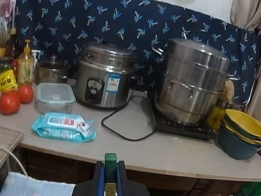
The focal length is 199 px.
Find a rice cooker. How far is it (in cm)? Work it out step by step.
Location: (103, 81)
Edges: (100, 109), (108, 45)
Apparent span = √((108 - 100)² + (109 - 45)²) = 64 px
Physical span ≈ 26.0 cm
Depth = focal length · physical span / apparent span = 199 · 26.0 / 64 = 80.8 cm
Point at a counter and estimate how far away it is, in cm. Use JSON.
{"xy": [141, 150], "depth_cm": 64.1}
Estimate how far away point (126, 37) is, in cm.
96.4
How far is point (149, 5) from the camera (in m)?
0.875
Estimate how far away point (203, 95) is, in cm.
69.5
